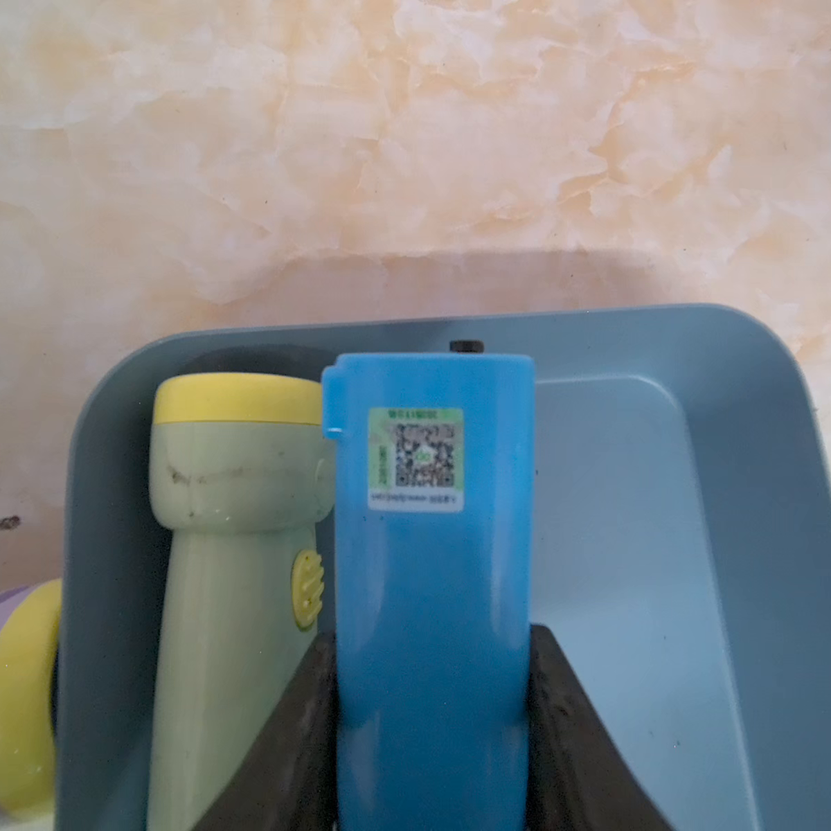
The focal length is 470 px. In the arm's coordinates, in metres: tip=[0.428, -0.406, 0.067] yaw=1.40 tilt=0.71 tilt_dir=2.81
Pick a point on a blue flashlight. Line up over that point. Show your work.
Blue flashlight: pixel (432, 575)
Spot straight below the gripper: (421, 663)
Gap right in the image ~ -0.002 m
Gap up in the image ~ 0.020 m
Image right, in the arm's axes = (cos(yaw), sin(yaw)) = (cos(1.40), sin(1.40)) = (0.170, 0.985)
Image up, in the arm's axes = (-sin(yaw), cos(yaw)) = (-0.985, 0.170)
Move = gap right * image right + gap up * image up = -0.002 * (0.170, 0.985) + 0.020 * (-0.985, 0.170) = (-0.020, 0.001) m
New position = tip + move = (0.428, -0.406) + (-0.020, 0.001) = (0.408, -0.405) m
Distance to move = sqrt((-0.020)**2 + 0.001**2) = 0.02002 m
Lined up to begin with (within 0.02 m)? 0.02002 >= 0.02, so no
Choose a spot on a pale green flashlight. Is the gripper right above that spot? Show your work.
Pale green flashlight: pixel (228, 611)
Spot straight below the gripper: (421, 663)
Gap right in the image ~ -0.040 m
Gap up in the image ~ 0.010 m
Image right, in the arm's axes = (cos(yaw), sin(yaw)) = (cos(1.40), sin(1.40)) = (0.170, 0.985)
Image up, in the arm's axes = (-sin(yaw), cos(yaw)) = (-0.985, 0.170)
Move = gap right * image right + gap up * image up = -0.040 * (0.170, 0.985) + 0.010 * (-0.985, 0.170) = (-0.017, -0.038) m
New position = tip + move = (0.428, -0.406) + (-0.017, -0.038) = (0.411, -0.444) m
Distance to move = sqrt((-0.017)**2 + (-0.038)**2) = 0.042 m
Lined up (within 0.02 m)? 0.042 >= 0.02, so no
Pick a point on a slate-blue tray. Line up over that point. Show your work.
Slate-blue tray: pixel (761, 575)
Spot straight below the gripper: (421, 663)
Gap right in the image ~ 0.107 m
Gap up in the image ~ 0.011 m
Image right, in the arm's axes = (cos(yaw), sin(yaw)) = (cos(1.40), sin(1.40)) = (0.170, 0.985)
Image up, in the arm's axes = (-sin(yaw), cos(yaw)) = (-0.985, 0.170)
Move = gap right * image right + gap up * image up = 0.107 * (0.170, 0.985) + 0.011 * (-0.985, 0.170) = (0.007, 0.107) m
New position = tip + move = (0.428, -0.406) + (0.007, 0.107) = (0.435, -0.299) m
Distance to move = sqrt(0.007**2 + 0.107**2) = 0.107 m
Lined up to begin with (within 0.02 m)? 0.107 >= 0.02, so no
